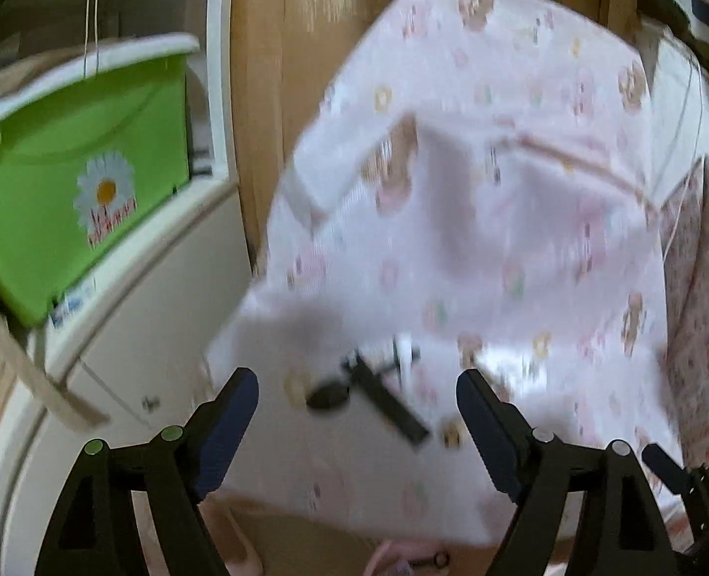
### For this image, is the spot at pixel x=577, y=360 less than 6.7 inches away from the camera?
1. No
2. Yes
1. No

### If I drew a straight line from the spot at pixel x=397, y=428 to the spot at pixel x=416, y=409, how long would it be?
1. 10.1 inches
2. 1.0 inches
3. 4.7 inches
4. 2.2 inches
2. 1.0 inches

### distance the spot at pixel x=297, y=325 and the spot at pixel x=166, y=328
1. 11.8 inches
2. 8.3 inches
1. 11.8 inches

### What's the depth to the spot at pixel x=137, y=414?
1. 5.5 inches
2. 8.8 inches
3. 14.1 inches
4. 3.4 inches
3. 14.1 inches

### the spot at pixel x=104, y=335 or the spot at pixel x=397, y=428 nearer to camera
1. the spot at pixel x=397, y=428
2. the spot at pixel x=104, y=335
1. the spot at pixel x=397, y=428

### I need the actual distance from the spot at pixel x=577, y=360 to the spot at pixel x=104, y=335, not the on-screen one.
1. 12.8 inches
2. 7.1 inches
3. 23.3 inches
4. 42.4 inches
3. 23.3 inches

